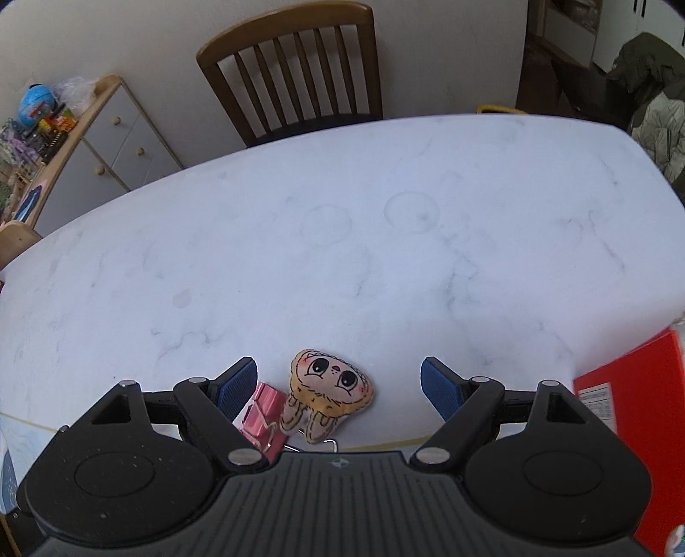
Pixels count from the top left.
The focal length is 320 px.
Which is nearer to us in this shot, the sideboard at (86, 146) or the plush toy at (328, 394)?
The plush toy, I think.

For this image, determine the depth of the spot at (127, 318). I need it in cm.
Roughly 26.3 cm.

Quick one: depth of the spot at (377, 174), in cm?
Its depth is about 27.5 cm.

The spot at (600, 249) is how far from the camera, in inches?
Maybe 8.0 in.

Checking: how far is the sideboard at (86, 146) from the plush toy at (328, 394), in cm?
Approximately 82.3 cm.

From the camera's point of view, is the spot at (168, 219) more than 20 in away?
Nope.

